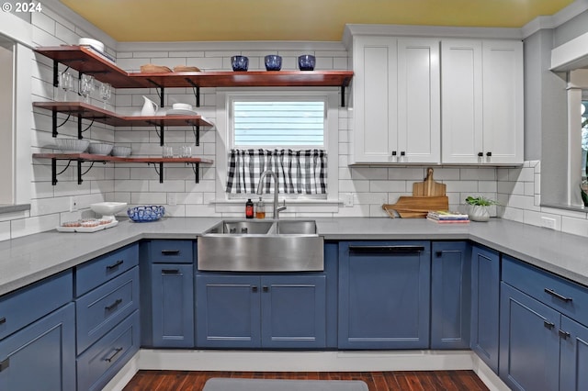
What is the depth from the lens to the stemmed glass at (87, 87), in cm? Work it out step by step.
Opposite edges: (87, 75), (87, 103)
Physical size across the line of sight ≈ 18.0 cm
Apparent size = 103 - 75 = 28 px
Focal length ≈ 380 px
Depth = focal length × physical size / apparent size = 380 × 18.0 / 28 = 244.3 cm
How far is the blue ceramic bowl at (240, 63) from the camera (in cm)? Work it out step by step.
Opposite edges: (230, 63), (248, 63)
Physical size across the line of sight ≈ 13.6 cm
Apparent size = 248 - 230 = 18 px
Depth = focal length × physical size / apparent size = 380 × 13.6 / 18 = 287.1 cm
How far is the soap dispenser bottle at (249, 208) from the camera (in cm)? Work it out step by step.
Opposite edges: (249, 198), (249, 218)
Physical size across the line of sight ≈ 16.8 cm
Apparent size = 218 - 198 = 20 px
Depth = focal length × physical size / apparent size = 380 × 16.8 / 20 = 319.2 cm
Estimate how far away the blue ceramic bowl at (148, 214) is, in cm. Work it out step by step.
Opposite edges: (127, 214), (165, 213)
Physical size across the line of sight ≈ 29.0 cm
Apparent size = √((165 - 127)² + (214 - 213)²) = 38 px
Depth = focal length × physical size / apparent size = 380 × 29.0 / 38 = 290.0 cm
